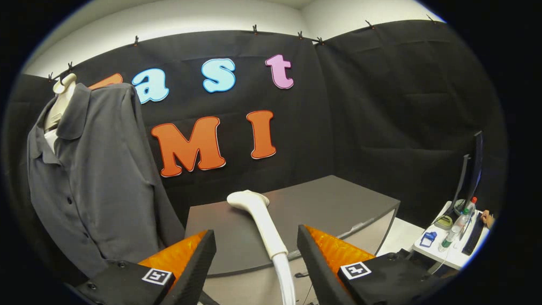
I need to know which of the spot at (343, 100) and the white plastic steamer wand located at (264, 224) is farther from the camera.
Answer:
the spot at (343, 100)
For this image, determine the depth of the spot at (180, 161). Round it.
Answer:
90 centimeters
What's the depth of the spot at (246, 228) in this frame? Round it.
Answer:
36 centimeters
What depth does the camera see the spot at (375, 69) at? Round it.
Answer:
94 centimeters
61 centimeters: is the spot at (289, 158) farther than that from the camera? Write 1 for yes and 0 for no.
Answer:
1
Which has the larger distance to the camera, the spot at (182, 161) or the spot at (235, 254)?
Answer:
the spot at (182, 161)
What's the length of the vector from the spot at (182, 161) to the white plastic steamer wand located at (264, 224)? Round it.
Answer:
76 centimeters
